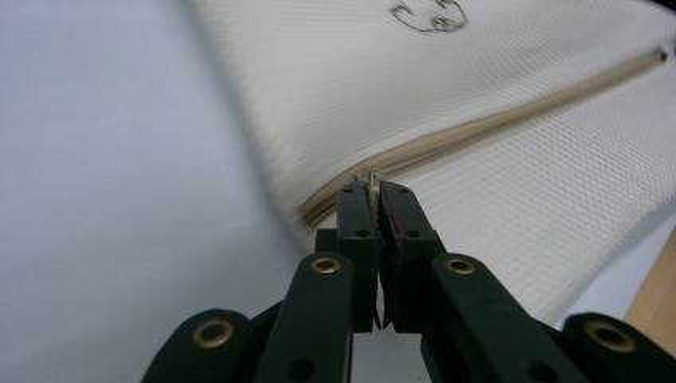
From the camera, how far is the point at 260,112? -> 15.0 centimeters
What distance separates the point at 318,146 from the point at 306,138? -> 0.7 centimeters
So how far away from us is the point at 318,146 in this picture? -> 14.1 centimeters
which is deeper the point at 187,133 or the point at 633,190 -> The point at 633,190
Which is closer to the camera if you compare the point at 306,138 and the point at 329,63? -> The point at 306,138
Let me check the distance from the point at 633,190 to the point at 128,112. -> 25.9 centimeters
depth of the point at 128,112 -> 13.0 centimeters
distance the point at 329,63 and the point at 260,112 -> 5.4 centimeters
